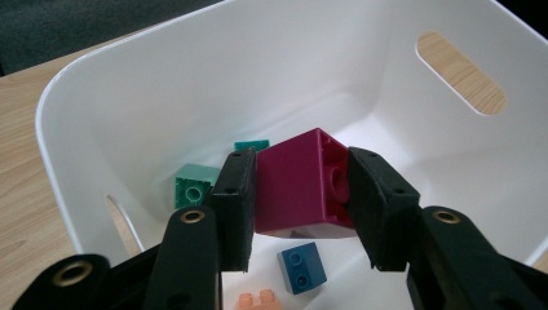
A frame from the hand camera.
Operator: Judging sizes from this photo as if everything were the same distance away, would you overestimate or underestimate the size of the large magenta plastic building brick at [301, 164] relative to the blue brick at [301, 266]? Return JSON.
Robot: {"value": "overestimate"}
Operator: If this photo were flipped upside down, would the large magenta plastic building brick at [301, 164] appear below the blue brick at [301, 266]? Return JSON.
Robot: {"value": "yes"}
